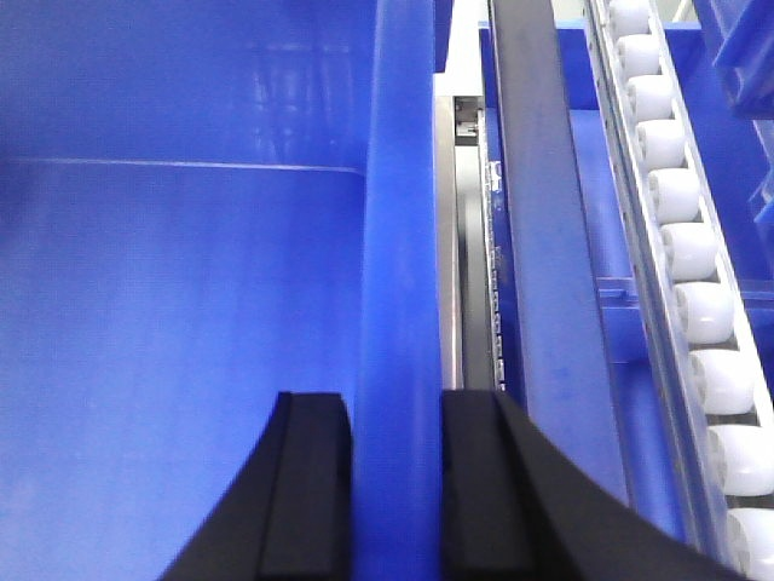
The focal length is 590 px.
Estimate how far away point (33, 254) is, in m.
0.31
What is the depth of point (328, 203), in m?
0.32
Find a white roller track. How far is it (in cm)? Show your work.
Pixel: (689, 268)
Edges: (659, 296), (733, 275)
Size in pixels = √((733 − 659)² + (296 − 275)²) = 77 px
True size ≈ 4.1 cm
Depth = focal length × true size / size in pixels = 590 × 4.1 / 77 = 31.4 cm
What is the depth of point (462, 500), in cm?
8.4
